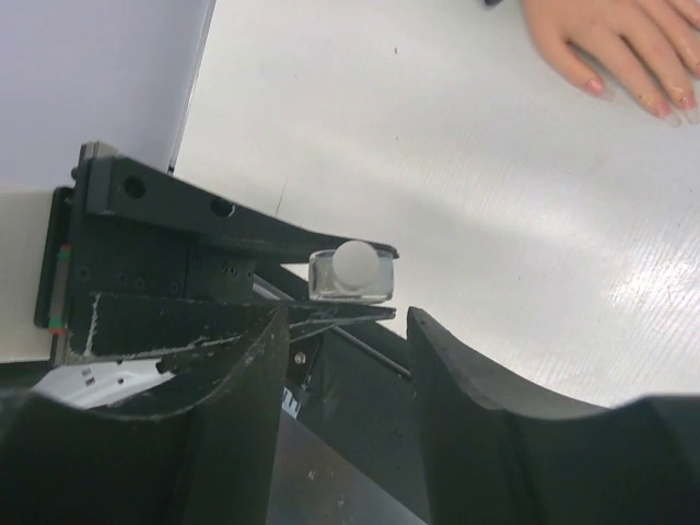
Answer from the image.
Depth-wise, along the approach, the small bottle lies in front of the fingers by 1.0 centimetres.
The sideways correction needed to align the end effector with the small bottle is 0.2 centimetres right.
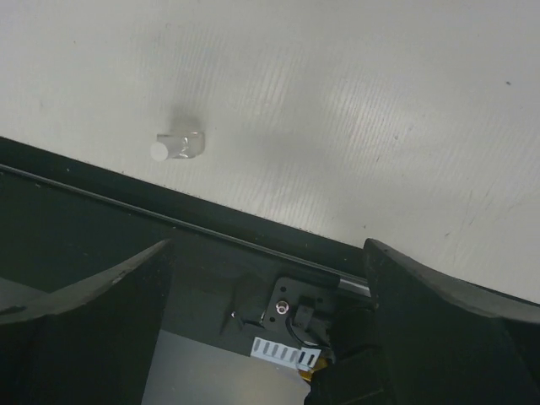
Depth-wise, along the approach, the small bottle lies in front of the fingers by 13.1 centimetres.
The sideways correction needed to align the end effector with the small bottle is 7.1 centimetres left.
